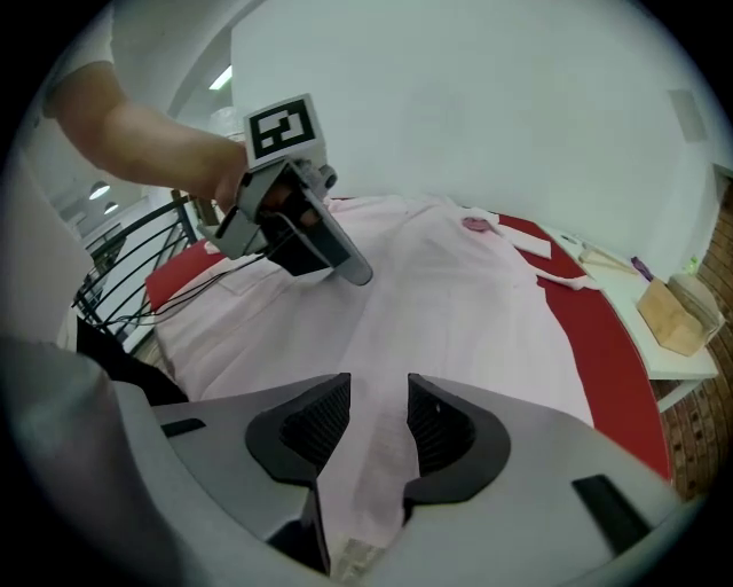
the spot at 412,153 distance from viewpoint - 0.538 m.
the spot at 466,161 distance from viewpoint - 0.485 m.
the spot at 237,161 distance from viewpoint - 0.113 m.
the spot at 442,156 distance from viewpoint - 0.508 m.
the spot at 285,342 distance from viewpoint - 0.153 m.
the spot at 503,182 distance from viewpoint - 0.474 m.
